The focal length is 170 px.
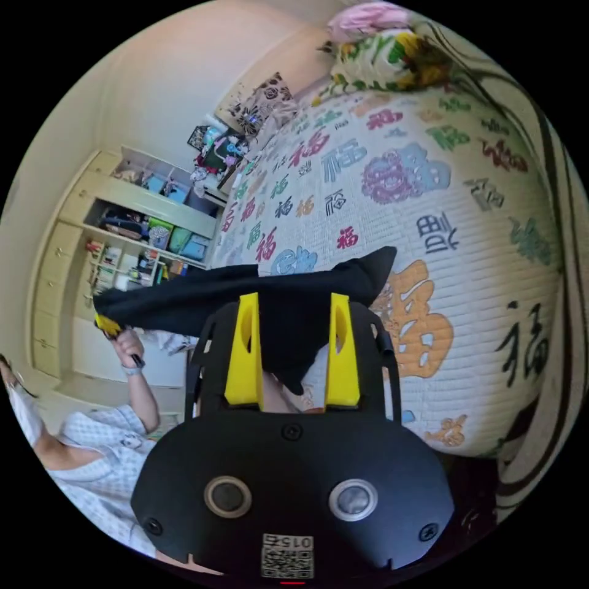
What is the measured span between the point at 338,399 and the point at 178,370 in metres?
3.406

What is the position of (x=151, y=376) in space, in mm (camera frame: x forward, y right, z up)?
(2144, -2375, -1294)

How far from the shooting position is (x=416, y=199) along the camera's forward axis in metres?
0.227

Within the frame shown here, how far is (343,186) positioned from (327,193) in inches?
1.85

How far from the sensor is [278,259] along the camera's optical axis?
0.459 m

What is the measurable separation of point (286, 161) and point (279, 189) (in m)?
0.201

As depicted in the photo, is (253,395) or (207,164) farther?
(207,164)

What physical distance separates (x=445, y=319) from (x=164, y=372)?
135.60 inches

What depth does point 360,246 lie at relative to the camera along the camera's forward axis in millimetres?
297

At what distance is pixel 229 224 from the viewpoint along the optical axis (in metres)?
0.925

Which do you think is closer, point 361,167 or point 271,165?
point 361,167

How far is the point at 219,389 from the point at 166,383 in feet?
11.268

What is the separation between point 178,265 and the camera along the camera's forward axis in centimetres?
224.7

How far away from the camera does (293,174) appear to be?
53.2 centimetres

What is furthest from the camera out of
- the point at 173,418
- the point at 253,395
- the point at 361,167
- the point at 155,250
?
the point at 155,250

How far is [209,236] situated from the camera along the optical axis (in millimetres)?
2581

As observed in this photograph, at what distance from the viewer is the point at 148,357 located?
7.055 ft

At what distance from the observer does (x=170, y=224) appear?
2143 millimetres

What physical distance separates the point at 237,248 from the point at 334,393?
744 millimetres

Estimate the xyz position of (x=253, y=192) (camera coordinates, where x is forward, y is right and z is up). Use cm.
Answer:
(78.6, -20.2, 55.4)

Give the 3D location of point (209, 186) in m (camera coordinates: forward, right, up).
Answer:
(1.780, -1.062, 1.442)

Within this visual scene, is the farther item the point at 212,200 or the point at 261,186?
the point at 212,200

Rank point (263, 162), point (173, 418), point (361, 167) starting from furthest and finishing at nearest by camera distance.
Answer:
point (173, 418), point (263, 162), point (361, 167)
